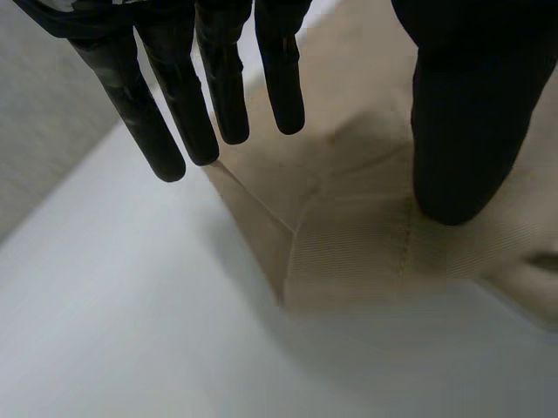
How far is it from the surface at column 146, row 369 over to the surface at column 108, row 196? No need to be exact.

Straight line: 9 inches.

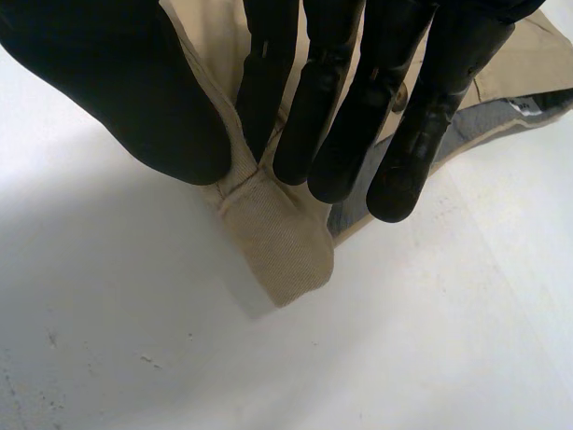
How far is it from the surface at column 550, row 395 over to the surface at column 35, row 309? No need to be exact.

Straight line: 10 inches.

